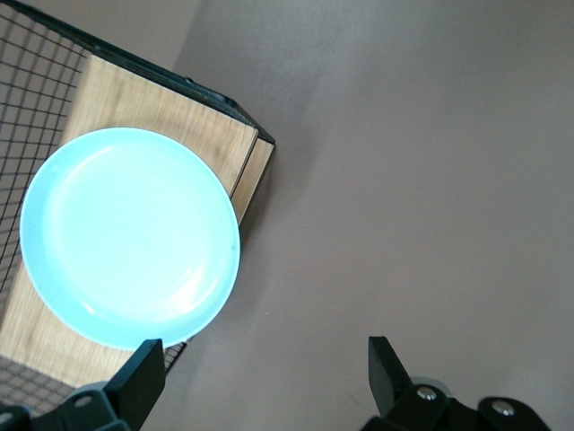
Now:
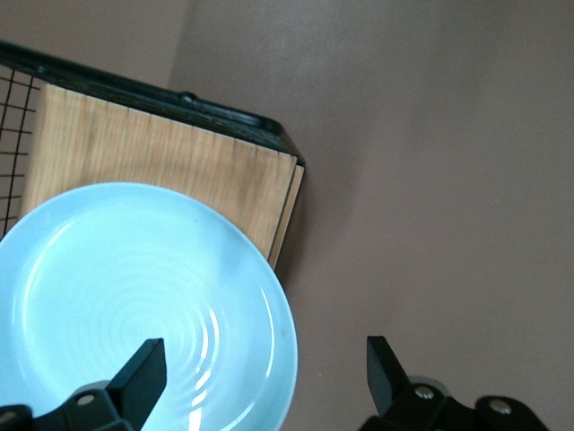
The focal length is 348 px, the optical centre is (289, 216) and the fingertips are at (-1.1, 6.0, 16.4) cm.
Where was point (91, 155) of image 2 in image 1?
[116, 109]
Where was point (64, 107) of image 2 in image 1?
[101, 72]
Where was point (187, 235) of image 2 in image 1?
[177, 172]
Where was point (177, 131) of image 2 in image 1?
[178, 100]
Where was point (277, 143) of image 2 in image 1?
[241, 117]
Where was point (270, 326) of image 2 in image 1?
[225, 241]
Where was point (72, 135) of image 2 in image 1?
[104, 92]
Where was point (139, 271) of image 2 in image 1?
[140, 194]
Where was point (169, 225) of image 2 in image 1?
[165, 164]
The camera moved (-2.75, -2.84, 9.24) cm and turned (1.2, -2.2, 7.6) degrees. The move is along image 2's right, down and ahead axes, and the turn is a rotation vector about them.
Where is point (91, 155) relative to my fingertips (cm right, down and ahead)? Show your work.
Match in image 1: (116, 109)
Lens distortion: small
With the camera's turn undone = (116, 109) rotated by (-1.2, 2.2, -7.6) degrees = (121, 141)
Parallax in x = 121 − 91 = 30 px
Pixels from centre = 121 − 289 = -168 px
Depth = (focal length × move right − pixels from centre × move ahead) / parallax = (348 × (-2.75) − (-168) × 9.24) / 30 = (-957 − (-1552.32)) / 30 = 595.32 / 30 = 19.8 cm
Right of the camera = (x − centre x) × depth / focal length = (91 − 289) × 19.8 / 348 = -11.3 cm
Down from the camera = (y − centre y) × depth / focal length = (155 − 216) × 19.8 / 348 = -3.5 cm
From the fingertips = (right, down, depth) − fingertips = (-11.3, -3.5, 19.8) − (-1.1, 6.0, 16.4) = (-10.2, -9.5, 3.4) cm
Between the fingers? no
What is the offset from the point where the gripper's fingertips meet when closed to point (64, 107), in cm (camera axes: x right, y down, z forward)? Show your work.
Match in image 1: (101, 72)
Lens distortion: small
With the camera's turn undone = (101, 72) rotated by (-1.2, 2.2, -7.6) degrees = (103, 108)
Parallax in x = 103 − 64 = 39 px
Pixels from centre = 103 − 289 = -186 px
Depth = (focal length × move right − pixels from centre × move ahead) / parallax = (348 × (-2.75) − (-186) × 9.24) / 39 = (-957 − (-1718.64)) / 39 = 761.64 / 39 = 19.5 cm
Right of the camera = (x − centre x) × depth / focal length = (64 − 289) × 19.5 / 348 = -12.6 cm
Down from the camera = (y − centre y) × depth / focal length = (107 − 216) × 19.5 / 348 = -6.1 cm
From the fingertips = (right, down, depth) − fingertips = (-12.6, -6.1, 19.5) − (-1.1, 6.0, 16.4) = (-11.5, -12.1, 3.1) cm
Between the fingers? no
